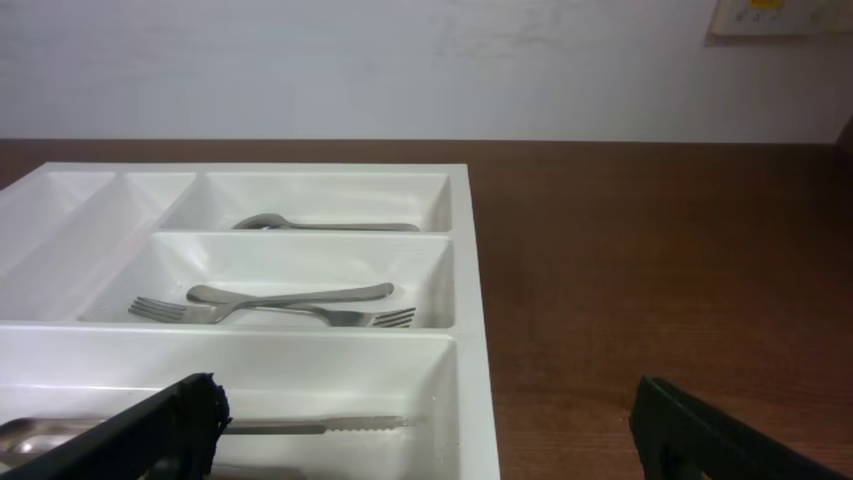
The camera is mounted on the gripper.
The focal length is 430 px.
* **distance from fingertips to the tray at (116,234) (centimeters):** 41.7
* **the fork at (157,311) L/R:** left
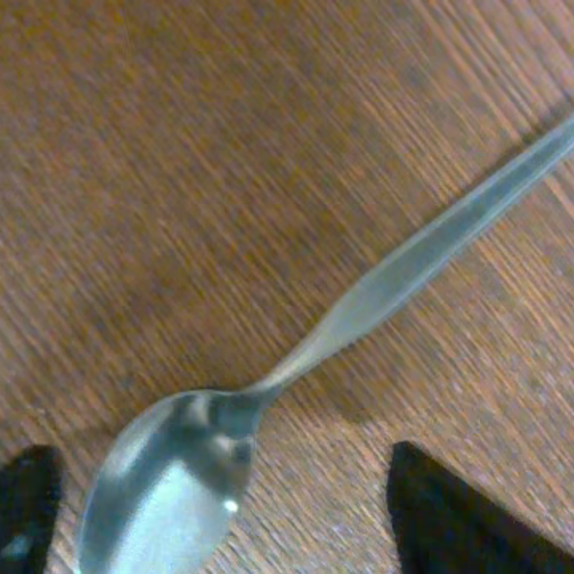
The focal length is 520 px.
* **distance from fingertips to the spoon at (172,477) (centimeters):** 1.1
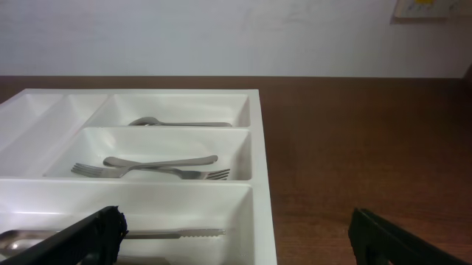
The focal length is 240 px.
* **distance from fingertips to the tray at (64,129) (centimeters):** 41.6
